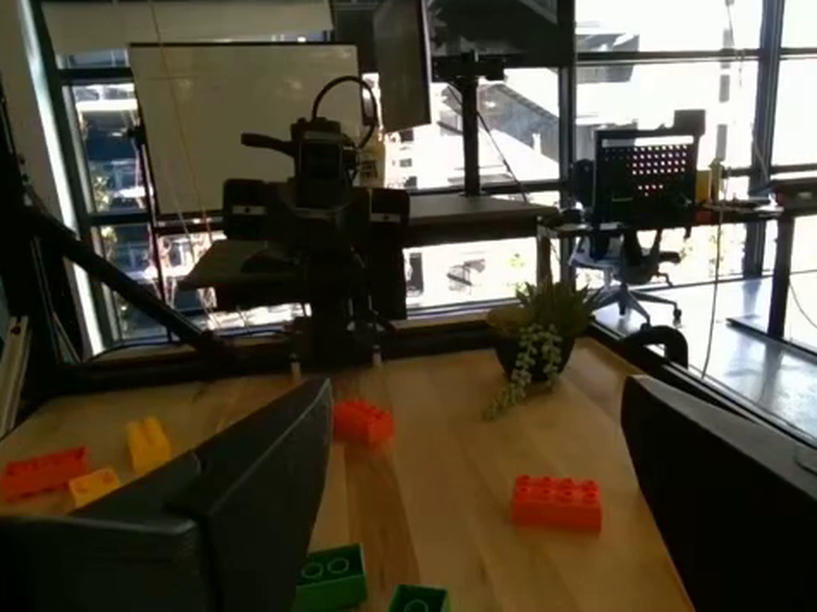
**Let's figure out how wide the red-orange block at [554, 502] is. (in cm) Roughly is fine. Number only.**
3

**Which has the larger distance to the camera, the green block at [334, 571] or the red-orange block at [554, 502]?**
red-orange block

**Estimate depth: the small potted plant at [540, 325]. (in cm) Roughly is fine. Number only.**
64

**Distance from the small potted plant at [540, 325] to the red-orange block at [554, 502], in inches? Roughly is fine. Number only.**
10

